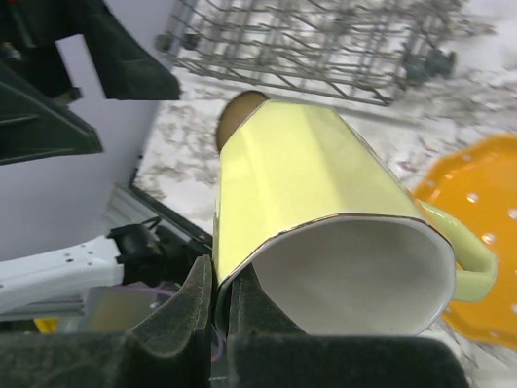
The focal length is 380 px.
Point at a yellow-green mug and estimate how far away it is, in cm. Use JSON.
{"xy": [352, 256], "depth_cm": 16.0}
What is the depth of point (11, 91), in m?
0.203
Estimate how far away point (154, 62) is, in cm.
27.6
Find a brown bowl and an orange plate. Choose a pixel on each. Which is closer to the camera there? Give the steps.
Brown bowl: pixel (246, 101), depth ≈ 57.6 cm
Orange plate: pixel (496, 184), depth ≈ 36.4 cm
Depths: 36.4 < 57.6
Answer: orange plate
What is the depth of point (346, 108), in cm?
52.4
